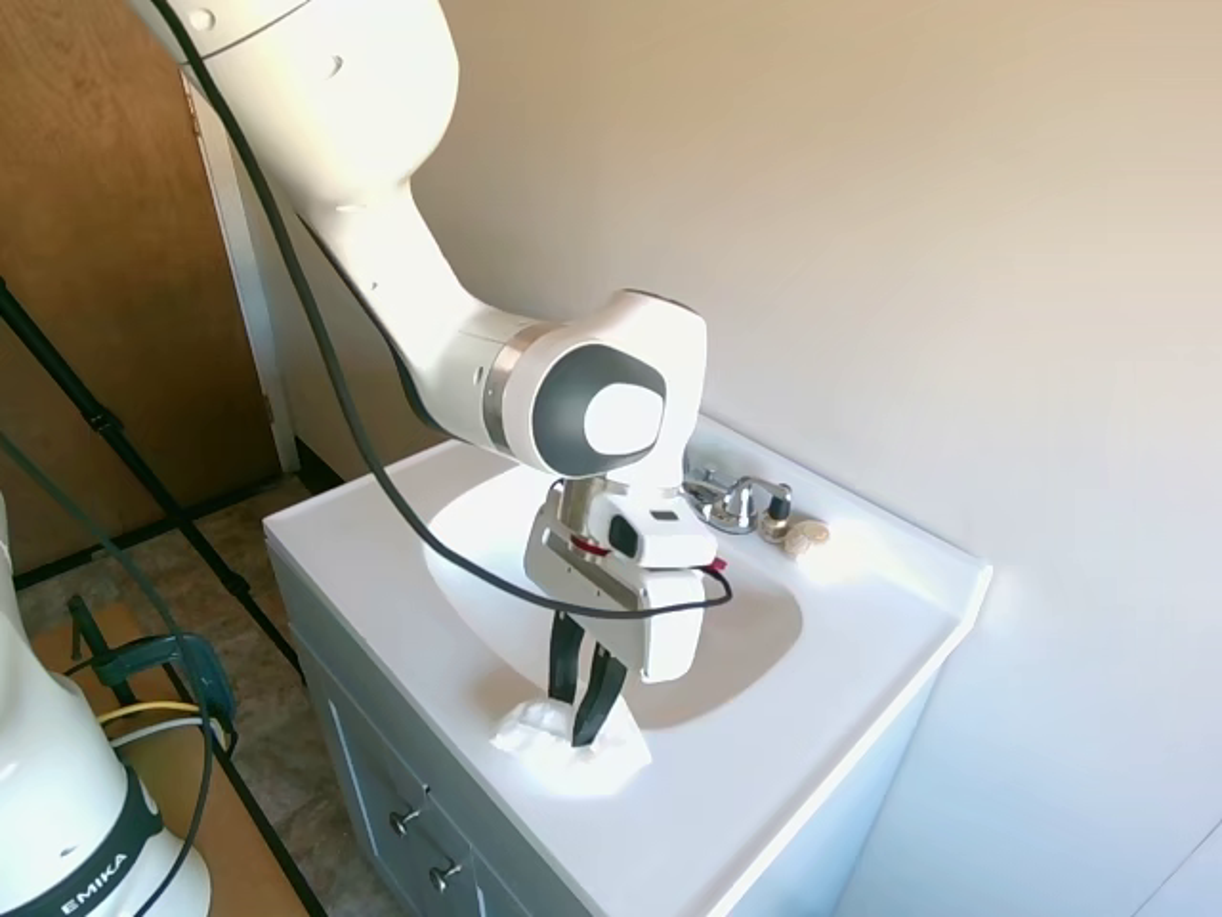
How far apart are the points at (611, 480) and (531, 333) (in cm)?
12.4
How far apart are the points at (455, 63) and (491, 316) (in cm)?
19.2
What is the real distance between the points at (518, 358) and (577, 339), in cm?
3.8
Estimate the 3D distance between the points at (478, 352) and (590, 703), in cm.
27.8
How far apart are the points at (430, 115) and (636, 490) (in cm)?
28.0
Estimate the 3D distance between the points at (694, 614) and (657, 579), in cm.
3.7
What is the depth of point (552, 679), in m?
0.615
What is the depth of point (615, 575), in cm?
53.9
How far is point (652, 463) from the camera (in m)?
0.522
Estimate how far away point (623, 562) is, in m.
0.511
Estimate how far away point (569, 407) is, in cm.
43.3
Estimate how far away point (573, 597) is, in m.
0.581
